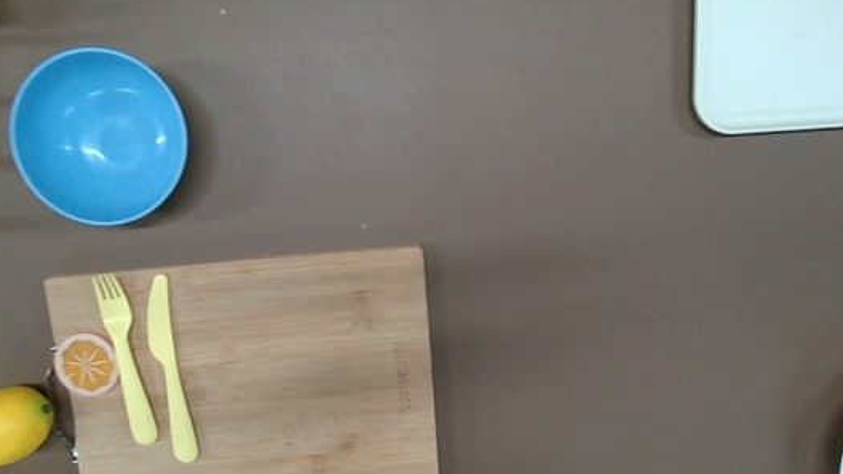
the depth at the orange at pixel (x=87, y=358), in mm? 541 millimeters
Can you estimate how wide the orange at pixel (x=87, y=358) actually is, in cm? 5.4 centimeters
